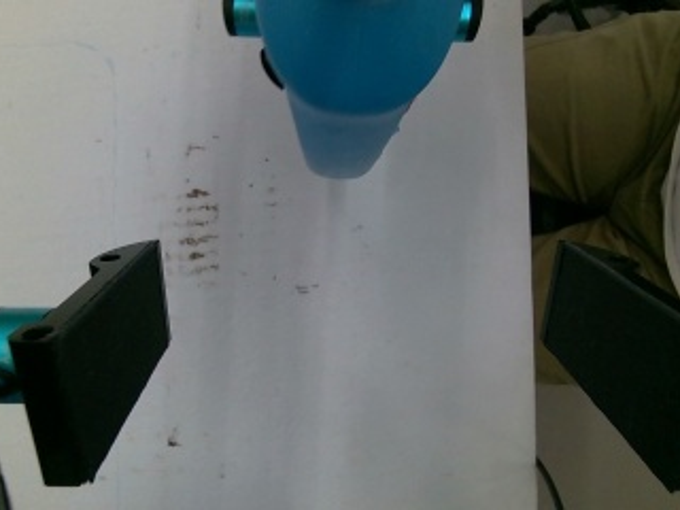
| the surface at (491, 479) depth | 33 cm |
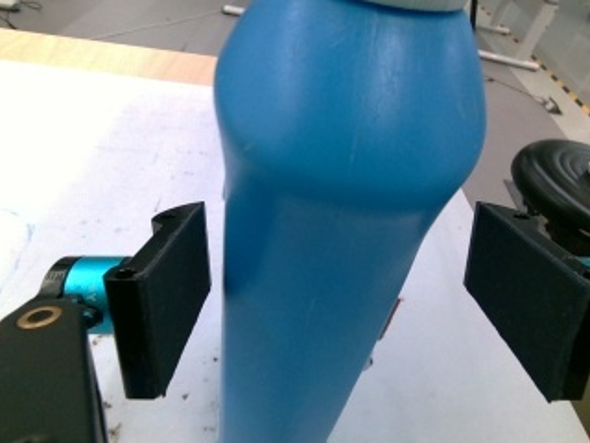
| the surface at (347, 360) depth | 10 cm |
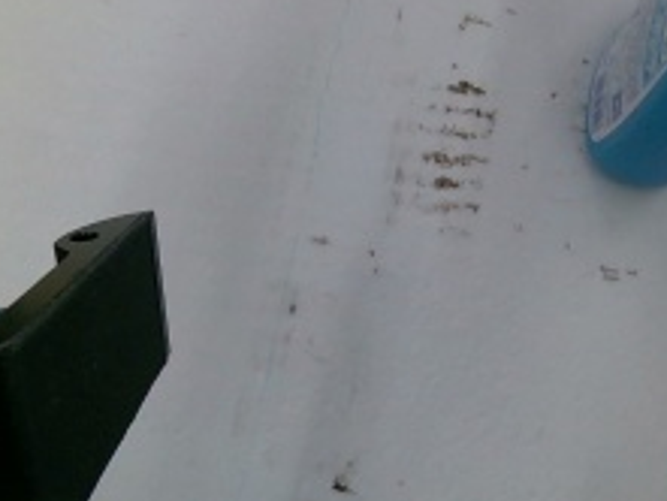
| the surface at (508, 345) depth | 27 cm |
